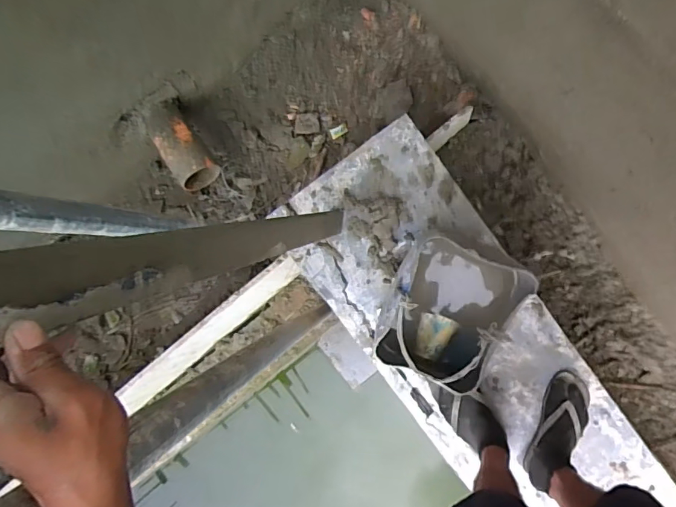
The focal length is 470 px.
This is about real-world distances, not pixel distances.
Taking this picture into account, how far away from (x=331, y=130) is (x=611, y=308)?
932 mm

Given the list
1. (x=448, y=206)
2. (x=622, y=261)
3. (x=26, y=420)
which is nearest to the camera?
(x=26, y=420)

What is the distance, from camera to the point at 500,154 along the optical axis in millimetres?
1234

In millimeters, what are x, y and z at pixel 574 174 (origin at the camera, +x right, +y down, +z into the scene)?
(549, -184, 1050)

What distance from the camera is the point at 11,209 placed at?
0.58 metres

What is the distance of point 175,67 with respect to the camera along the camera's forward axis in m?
1.23

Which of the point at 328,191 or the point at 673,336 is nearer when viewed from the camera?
the point at 328,191

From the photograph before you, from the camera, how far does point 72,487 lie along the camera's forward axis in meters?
0.27

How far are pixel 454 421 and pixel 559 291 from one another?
509 millimetres

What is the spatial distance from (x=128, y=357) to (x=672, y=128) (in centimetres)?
155.3

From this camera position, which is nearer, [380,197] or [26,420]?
[26,420]

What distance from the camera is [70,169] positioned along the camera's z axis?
1.29 meters

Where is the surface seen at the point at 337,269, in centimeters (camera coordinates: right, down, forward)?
(0.0, 3.7, 110.7)

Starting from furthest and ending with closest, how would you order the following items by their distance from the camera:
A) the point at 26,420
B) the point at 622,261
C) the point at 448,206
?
the point at 622,261 → the point at 448,206 → the point at 26,420

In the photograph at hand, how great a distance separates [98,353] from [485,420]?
1.21 m

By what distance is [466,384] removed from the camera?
2.965 feet

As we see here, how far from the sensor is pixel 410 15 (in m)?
1.29

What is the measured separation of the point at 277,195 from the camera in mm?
1426

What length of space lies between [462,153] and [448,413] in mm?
660

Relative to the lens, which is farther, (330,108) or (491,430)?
(330,108)

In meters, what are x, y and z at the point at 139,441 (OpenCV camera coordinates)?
(-0.159, 0.152, 0.396)

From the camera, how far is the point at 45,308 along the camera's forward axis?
0.31m

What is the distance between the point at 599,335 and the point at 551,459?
16.87 inches
